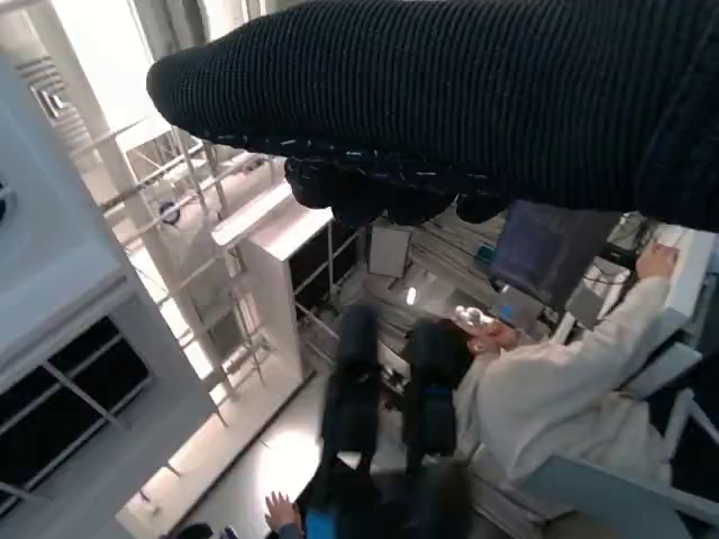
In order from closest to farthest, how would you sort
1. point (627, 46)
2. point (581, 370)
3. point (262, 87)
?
1. point (627, 46)
2. point (262, 87)
3. point (581, 370)

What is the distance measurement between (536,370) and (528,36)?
1033 millimetres

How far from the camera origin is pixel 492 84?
57 mm

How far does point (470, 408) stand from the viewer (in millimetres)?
1081

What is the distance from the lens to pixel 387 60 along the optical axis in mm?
60

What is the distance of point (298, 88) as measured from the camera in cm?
6.8

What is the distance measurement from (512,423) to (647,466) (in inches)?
11.30

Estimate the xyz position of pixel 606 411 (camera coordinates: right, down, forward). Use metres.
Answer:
(0.553, 0.321, 1.004)

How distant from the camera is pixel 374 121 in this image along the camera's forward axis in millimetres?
64

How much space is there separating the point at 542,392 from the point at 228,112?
40.63 inches

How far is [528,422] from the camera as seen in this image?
0.99 metres

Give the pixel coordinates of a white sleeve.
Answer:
[561,392]

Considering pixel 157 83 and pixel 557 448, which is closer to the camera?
pixel 157 83

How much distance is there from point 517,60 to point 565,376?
3.366ft

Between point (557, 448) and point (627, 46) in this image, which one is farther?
point (557, 448)

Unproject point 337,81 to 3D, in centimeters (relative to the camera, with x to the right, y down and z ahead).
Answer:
(-0.3, -2.7, 6.4)

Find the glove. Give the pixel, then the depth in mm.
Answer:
(471, 102), 58 mm

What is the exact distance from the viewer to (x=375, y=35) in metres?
0.06

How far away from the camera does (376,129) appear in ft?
0.21
